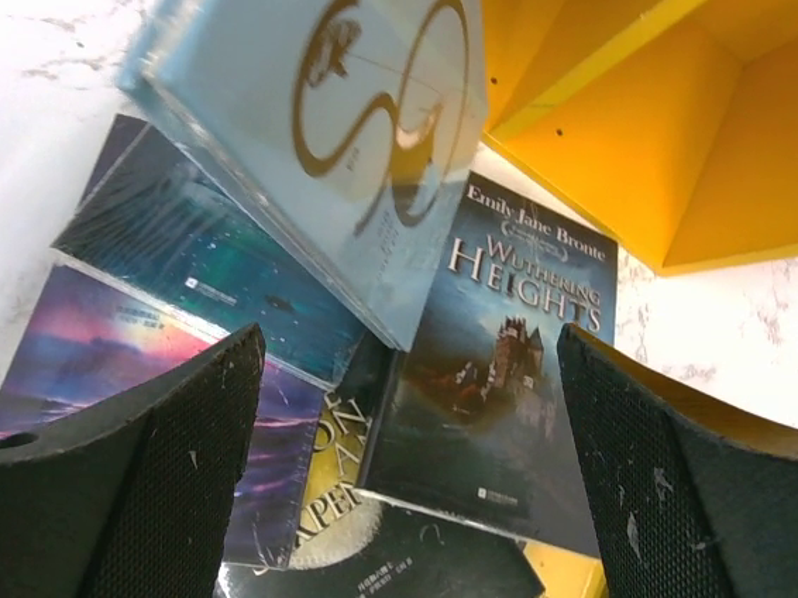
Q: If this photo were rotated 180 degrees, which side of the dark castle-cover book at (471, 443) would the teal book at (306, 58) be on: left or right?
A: right
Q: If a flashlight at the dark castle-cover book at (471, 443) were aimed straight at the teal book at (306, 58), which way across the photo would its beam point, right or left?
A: left
